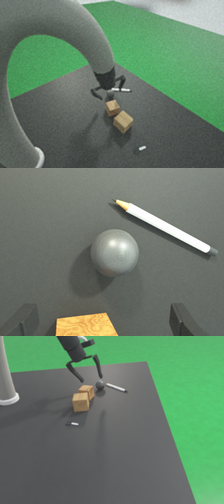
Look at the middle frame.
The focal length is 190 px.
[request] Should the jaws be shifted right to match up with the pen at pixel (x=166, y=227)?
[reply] Yes.
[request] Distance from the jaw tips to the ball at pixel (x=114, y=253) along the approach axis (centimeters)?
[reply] Roughly 3.2 cm.
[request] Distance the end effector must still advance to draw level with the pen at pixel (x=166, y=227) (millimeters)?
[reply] Roughly 85 mm.
